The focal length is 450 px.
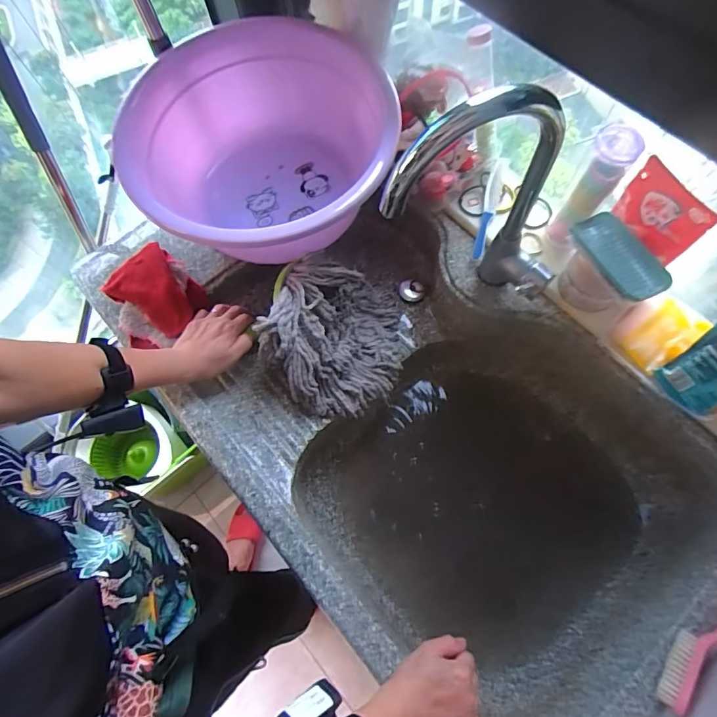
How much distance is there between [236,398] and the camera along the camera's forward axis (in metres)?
0.675

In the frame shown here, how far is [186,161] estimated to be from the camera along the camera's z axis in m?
0.747

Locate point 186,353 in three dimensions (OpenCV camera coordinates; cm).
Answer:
(-23.6, -0.7, 61.3)

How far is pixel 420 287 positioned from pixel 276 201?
11.46 inches

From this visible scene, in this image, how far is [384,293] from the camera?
2.589ft

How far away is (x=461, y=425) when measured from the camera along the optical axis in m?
0.844

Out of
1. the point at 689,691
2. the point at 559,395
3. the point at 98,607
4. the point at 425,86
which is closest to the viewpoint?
the point at 98,607

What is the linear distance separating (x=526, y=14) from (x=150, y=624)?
0.701 metres

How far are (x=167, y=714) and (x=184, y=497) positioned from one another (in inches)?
42.44

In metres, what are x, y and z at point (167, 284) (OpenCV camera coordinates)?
(-0.290, -0.112, 0.682)

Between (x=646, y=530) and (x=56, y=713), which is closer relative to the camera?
(x=56, y=713)

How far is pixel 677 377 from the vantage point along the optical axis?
577 mm

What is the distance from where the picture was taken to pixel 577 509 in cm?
75.6

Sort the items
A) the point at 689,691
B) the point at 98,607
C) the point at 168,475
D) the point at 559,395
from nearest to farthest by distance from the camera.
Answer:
the point at 98,607
the point at 689,691
the point at 559,395
the point at 168,475

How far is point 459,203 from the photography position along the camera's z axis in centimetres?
72.6

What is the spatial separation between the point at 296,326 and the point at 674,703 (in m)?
0.601

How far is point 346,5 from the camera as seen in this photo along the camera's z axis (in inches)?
26.87

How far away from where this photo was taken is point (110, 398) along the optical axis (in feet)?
1.706

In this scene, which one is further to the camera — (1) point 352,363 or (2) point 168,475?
(2) point 168,475

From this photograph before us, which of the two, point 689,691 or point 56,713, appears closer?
point 56,713

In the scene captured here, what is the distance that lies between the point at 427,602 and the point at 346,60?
2.762ft

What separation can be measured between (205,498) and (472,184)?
4.025ft

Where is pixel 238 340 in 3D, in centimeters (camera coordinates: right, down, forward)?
(-17.4, -2.6, 64.7)
